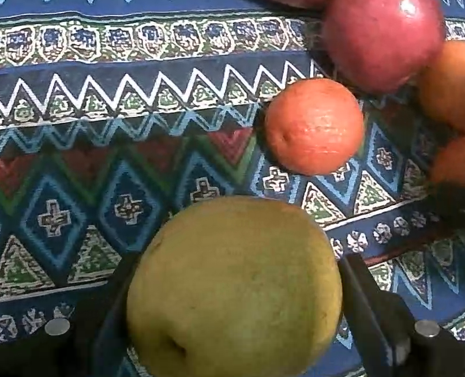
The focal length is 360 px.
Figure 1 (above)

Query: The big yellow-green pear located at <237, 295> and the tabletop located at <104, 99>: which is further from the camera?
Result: tabletop
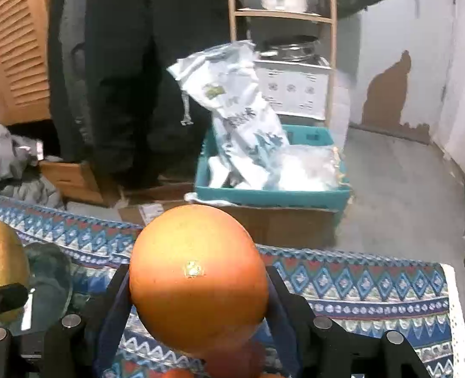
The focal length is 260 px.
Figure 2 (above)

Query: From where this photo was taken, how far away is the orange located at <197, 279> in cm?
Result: 8.7
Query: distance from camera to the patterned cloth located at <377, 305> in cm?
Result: 32.7
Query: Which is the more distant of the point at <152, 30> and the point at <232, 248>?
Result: point at <152, 30>
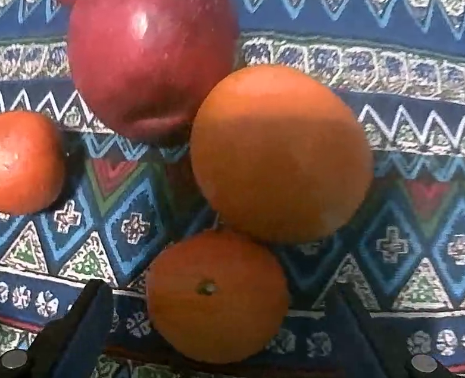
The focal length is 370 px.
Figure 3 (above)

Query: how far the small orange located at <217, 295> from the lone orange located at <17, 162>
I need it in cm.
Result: 9.1
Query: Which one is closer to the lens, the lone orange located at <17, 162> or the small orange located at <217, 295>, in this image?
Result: small orange
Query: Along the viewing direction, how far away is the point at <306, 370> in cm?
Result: 12.6
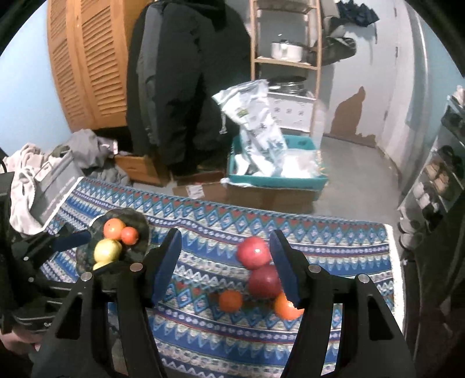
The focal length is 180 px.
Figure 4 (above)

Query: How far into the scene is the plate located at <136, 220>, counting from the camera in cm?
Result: 42.5
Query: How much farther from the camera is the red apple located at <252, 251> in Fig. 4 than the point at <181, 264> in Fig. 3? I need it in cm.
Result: 21.4
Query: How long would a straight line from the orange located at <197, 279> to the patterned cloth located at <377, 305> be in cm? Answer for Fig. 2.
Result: 36.7
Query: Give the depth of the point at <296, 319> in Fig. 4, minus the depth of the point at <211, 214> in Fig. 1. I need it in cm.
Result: 16.5
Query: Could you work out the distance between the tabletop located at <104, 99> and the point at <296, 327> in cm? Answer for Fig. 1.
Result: 13.1
